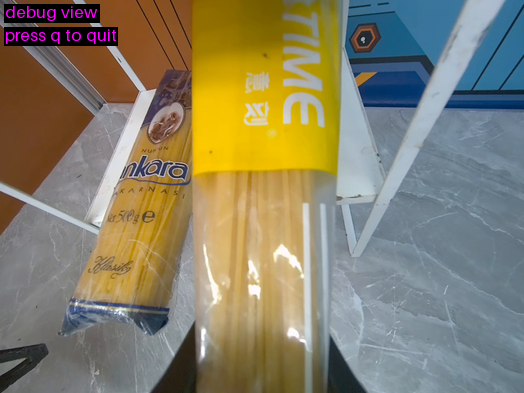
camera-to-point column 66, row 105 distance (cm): 62.5
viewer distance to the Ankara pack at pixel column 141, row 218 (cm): 17.3
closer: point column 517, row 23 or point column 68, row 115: point column 517, row 23
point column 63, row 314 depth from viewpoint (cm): 37.2
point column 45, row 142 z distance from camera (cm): 59.2
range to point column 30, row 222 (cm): 49.2
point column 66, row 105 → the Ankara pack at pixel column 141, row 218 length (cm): 69.7
